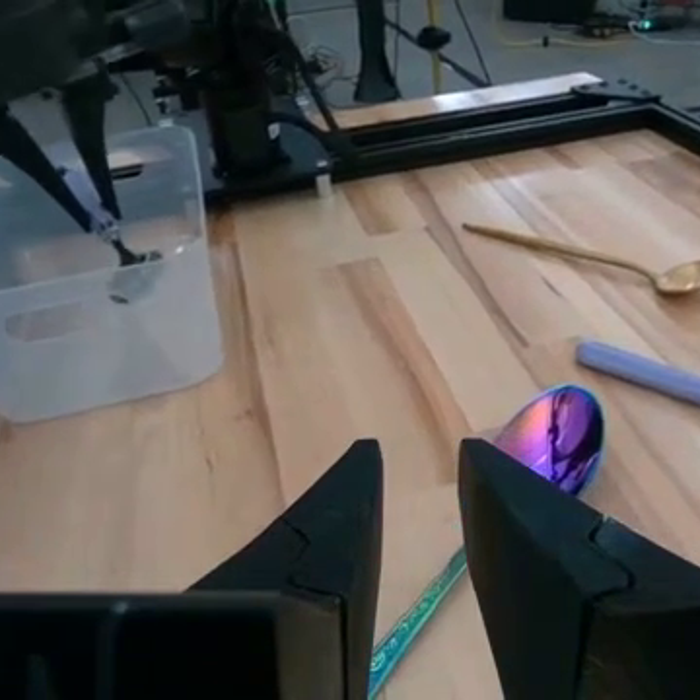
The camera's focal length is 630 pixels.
If the camera may only move in a straight line, which of the iridescent purple spoon at 553,436 or the gold spoon at 693,279 is the longer trip to bump? the gold spoon
If the items were listed from top to bottom as they appear in the image, would the iridescent purple spoon at 553,436 come before the gold spoon at 693,279? no
Turn the image a quarter turn anticlockwise: which of the iridescent purple spoon at 553,436 or the gold spoon at 693,279 is then nearer the right-hand edge? the iridescent purple spoon
Which vertical rule-of-thirds line is the gold spoon at 693,279 nearer to: right or left? right
If someone wants the gripper to back off from the gold spoon at 693,279, which way, left or right, should they move it in the camera's view? left
